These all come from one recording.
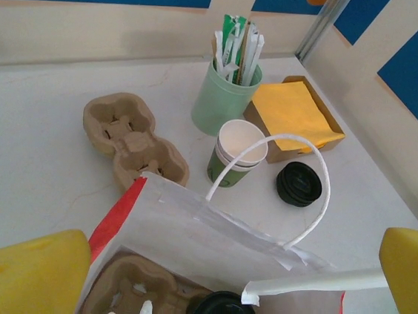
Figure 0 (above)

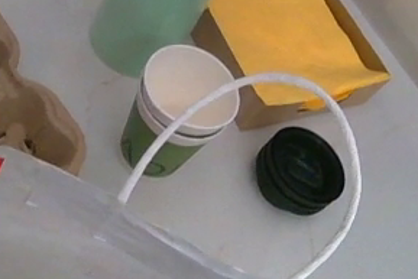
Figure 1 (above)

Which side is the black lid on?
Right

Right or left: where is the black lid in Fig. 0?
Right

